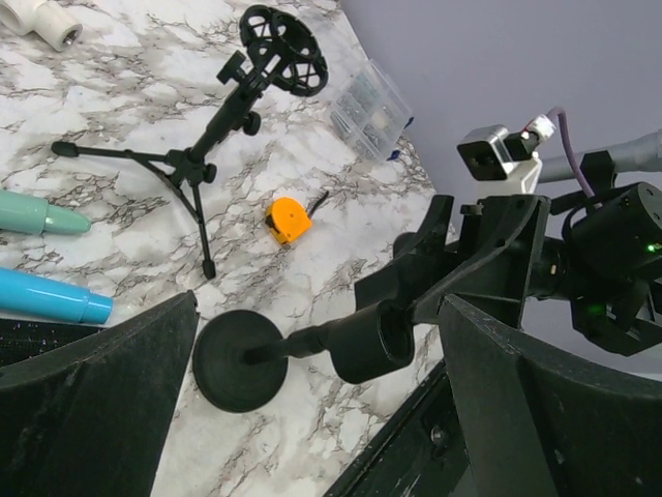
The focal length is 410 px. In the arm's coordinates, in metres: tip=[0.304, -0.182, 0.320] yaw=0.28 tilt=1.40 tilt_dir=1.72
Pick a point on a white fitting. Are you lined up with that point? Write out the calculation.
White fitting: at (44, 18)
Spot straight below the gripper: (114, 397)
Error right in the image: about -0.154 m
Error up in the image: about 0.337 m
Image right, in the arm's axes = (cos(yaw), sin(yaw)) = (cos(0.28), sin(0.28)) = (0.961, 0.276)
Image up, in the arm's axes = (-sin(yaw), cos(yaw)) = (-0.276, 0.961)
Move = error right * image right + error up * image up = -0.154 * (0.961, 0.276) + 0.337 * (-0.276, 0.961) = (-0.241, 0.281) m
New position = tip + move = (0.304, -0.182) + (-0.241, 0.281) = (0.063, 0.099) m
Length of the move = sqrt((-0.241)^2 + 0.281^2) = 0.370 m
Lined up (within 0.02 m)? 0.370 >= 0.02, so no
